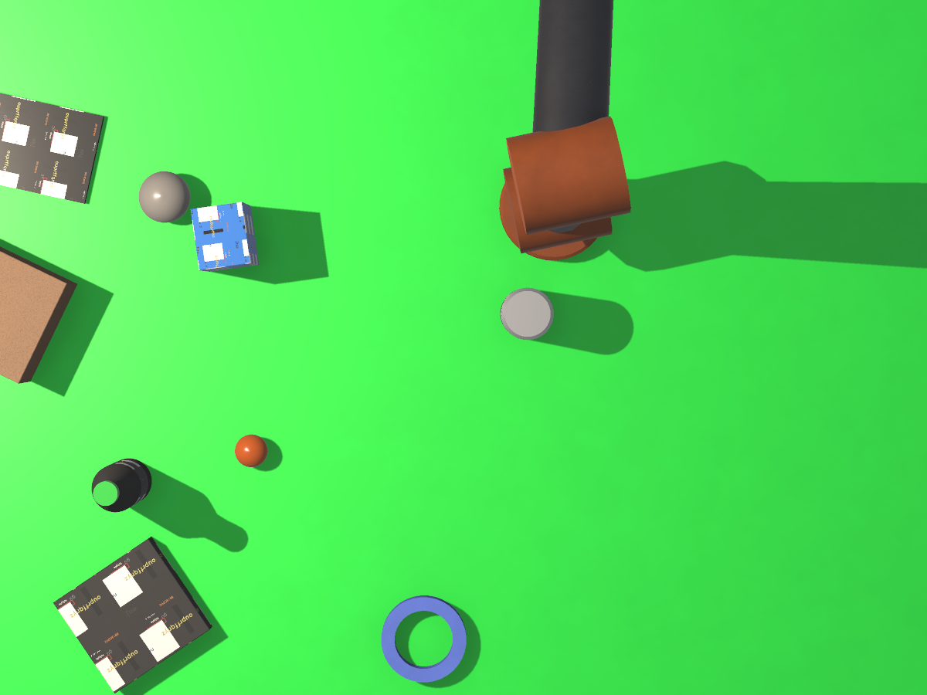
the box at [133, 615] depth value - 3.5 m
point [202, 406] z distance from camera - 3.5 m
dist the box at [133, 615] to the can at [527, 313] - 0.6 m
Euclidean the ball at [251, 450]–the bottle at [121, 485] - 0.2 m
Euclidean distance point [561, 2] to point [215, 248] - 0.6 m
